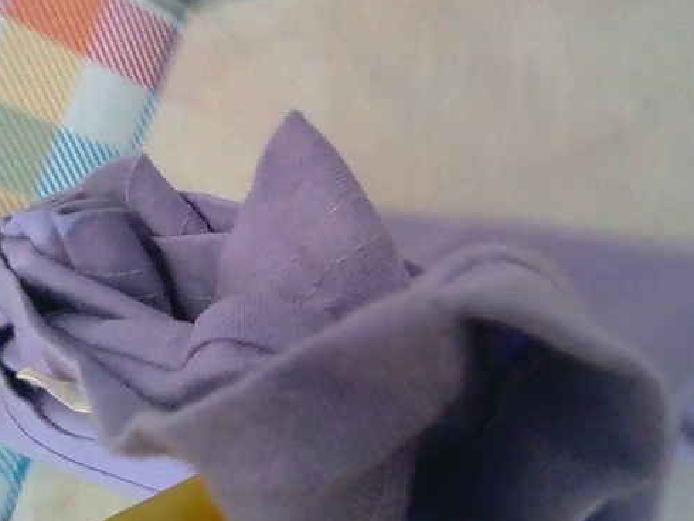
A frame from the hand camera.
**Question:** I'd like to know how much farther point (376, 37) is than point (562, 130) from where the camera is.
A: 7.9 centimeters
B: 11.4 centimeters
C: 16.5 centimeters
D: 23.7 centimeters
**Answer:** B

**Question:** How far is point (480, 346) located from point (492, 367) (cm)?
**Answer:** 0.4 centimeters

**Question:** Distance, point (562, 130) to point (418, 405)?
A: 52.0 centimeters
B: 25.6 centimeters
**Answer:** B

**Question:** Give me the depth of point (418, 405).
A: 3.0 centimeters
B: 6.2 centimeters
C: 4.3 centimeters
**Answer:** B

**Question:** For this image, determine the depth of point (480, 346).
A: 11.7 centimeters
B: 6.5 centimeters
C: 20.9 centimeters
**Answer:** B

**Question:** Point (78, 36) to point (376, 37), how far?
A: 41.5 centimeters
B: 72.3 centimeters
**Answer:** A

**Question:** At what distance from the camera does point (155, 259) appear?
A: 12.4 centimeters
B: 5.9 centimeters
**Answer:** A

